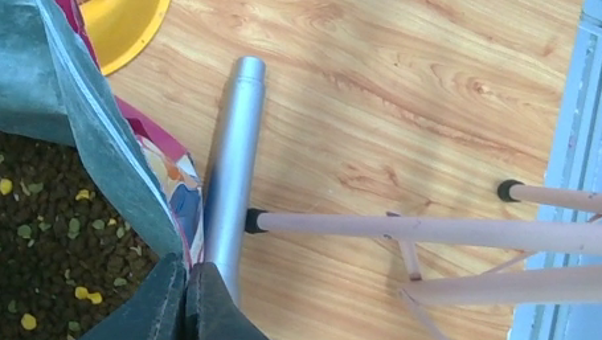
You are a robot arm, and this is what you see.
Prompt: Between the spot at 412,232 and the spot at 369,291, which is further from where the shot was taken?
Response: the spot at 369,291

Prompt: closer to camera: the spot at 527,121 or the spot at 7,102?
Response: the spot at 7,102

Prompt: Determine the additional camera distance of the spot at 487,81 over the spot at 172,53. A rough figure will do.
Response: 9 centimeters

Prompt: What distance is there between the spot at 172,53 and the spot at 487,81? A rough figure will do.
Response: 29 centimeters

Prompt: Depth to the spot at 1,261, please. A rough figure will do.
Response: 31 centimeters

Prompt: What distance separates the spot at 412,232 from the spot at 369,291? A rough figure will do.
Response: 17 centimeters

